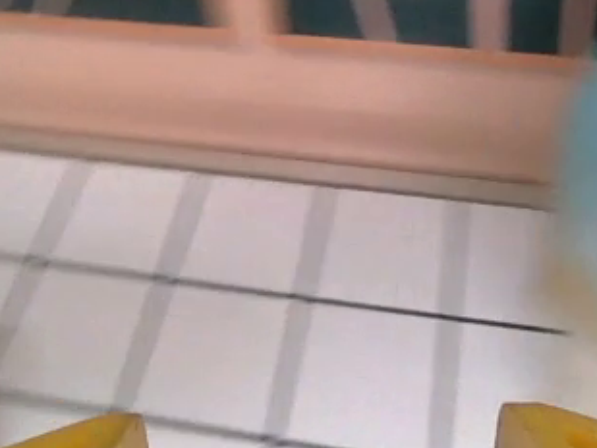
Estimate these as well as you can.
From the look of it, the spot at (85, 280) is 55.3 centimeters from the camera.
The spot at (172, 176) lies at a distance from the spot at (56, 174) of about 9.6 centimeters.
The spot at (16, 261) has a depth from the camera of 56.7 centimeters.
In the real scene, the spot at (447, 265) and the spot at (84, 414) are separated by 26.1 centimeters, point to point.
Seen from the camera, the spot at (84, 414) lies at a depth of 49.5 centimeters.
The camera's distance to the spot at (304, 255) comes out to 55.1 centimeters.
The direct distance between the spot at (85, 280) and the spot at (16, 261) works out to 5.9 centimeters.
